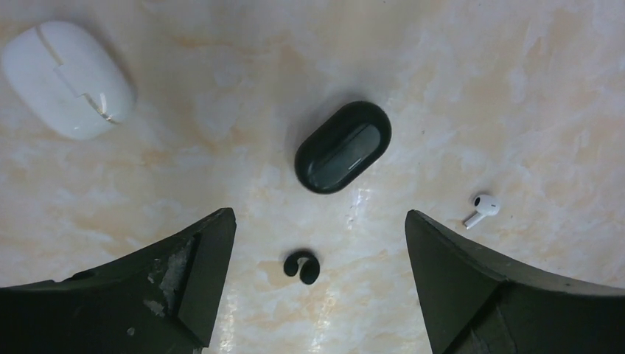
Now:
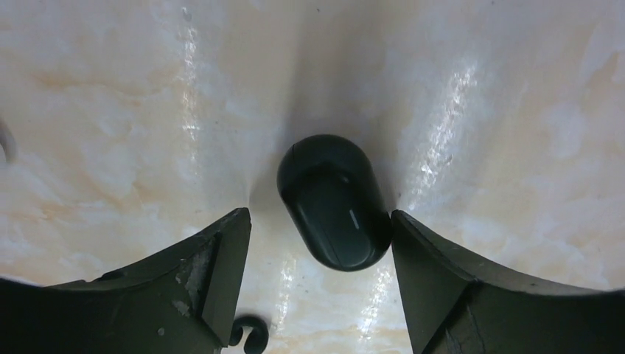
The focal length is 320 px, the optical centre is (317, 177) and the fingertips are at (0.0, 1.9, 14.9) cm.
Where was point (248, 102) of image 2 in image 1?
[332, 63]
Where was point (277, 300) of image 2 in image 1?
[327, 232]
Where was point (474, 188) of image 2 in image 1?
[468, 125]
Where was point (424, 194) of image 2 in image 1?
[438, 132]
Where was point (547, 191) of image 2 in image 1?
[509, 126]
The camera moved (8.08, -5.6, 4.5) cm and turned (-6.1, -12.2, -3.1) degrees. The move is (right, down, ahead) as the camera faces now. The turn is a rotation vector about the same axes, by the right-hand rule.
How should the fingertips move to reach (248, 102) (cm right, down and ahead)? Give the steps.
In image 1: (332, 63)
Lens distortion: small
Without the rotation = (332, 63) rotated by (6.1, 12.2, 3.1) degrees = (412, 21)
Disparity in x = 412 - 248 = 164 px
Pixels from centre = 412 - 317 = 95 px
Depth = (focal length × move right - pixels from centre × move ahead) / disparity = (320 × 8.08 - 95 × 4.5) / 164 = (2585.6 - 427.5) / 164 = 2158.1 / 164 = 13.2 cm
Right of the camera = (x - centre x) × depth / focal length = (248 - 317) × 13.2 / 320 = -2.8 cm
Down from the camera = (y - centre y) × depth / focal length = (102 - 177) × 13.2 / 320 = -3.1 cm
Offset = (right, down, depth) - fingertips = (-2.8, -3.1, 13.2) - (0.0, 1.9, 14.9) = (-2.8, -5.0, -1.7) cm
Between the fingers? no
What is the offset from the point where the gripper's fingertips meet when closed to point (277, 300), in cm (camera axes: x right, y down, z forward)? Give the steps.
In image 1: (327, 232)
Lens distortion: small
Without the rotation = (327, 232) rotated by (6.1, 12.2, 3.1) degrees = (394, 201)
Disparity in x = 394 - 277 = 117 px
Pixels from centre = 394 - 317 = 77 px
Depth = (focal length × move right - pixels from centre × move ahead) / disparity = (320 × 8.08 - 77 × 4.5) / 117 = (2585.6 - 346.5) / 117 = 2239.1 / 117 = 19.1 cm
Right of the camera = (x - centre x) × depth / focal length = (277 - 317) × 19.1 / 320 = -2.4 cm
Down from the camera = (y - centre y) × depth / focal length = (300 - 177) × 19.1 / 320 = 7.3 cm
Offset = (right, down, depth) - fingertips = (-2.4, 7.3, 19.1) - (0.0, 1.9, 14.9) = (-2.4, 5.4, 4.2) cm
Between the fingers? no
